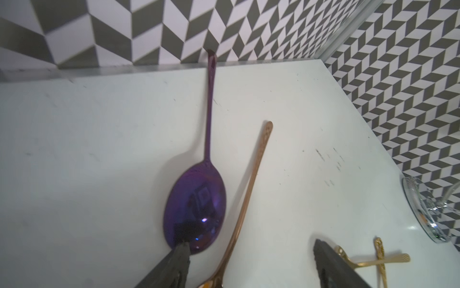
Answer down or up: on screen, which way is the gold spoon at (216, 278) from the purple spoon at (195, 204)?
Down
From the camera's view, does the gold spoon at (216, 278) sit left or right of the gripper?
Left
From the purple spoon at (195, 204), is the gripper toward the right or left edge of the image?
Right
